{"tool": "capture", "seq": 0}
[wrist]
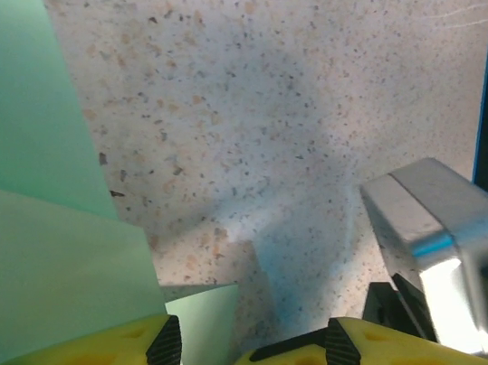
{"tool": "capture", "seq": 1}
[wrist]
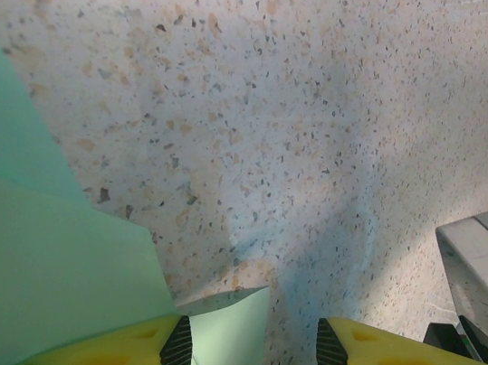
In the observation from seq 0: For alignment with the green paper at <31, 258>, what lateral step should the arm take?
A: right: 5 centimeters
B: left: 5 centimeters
B
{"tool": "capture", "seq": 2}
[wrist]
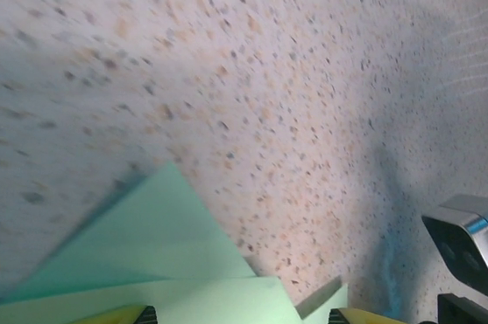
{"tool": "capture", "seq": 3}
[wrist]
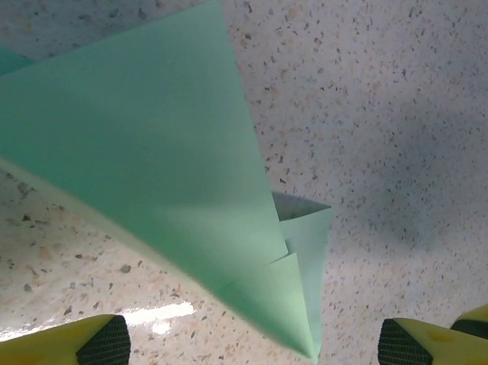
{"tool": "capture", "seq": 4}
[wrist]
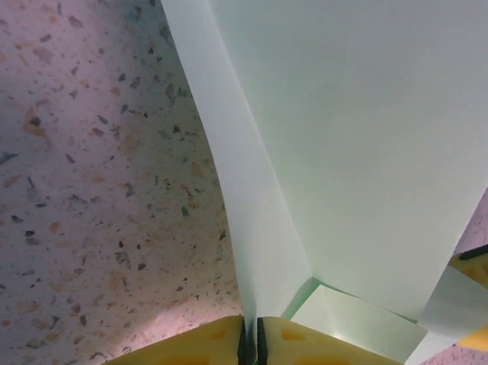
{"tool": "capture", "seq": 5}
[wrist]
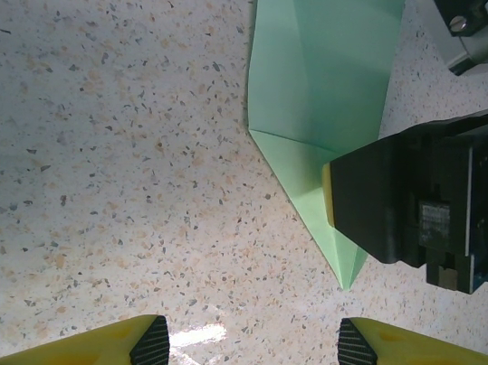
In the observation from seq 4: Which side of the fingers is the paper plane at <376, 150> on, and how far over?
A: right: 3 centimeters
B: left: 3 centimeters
A
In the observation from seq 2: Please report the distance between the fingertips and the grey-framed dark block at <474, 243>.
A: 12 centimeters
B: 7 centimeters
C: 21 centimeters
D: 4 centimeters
A
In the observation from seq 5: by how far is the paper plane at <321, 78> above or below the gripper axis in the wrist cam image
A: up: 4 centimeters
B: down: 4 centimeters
A
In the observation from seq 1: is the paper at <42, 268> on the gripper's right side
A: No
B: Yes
A
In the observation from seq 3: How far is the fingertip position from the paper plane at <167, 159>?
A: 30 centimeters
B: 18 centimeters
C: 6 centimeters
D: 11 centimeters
C
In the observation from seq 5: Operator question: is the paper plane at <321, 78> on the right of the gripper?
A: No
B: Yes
B
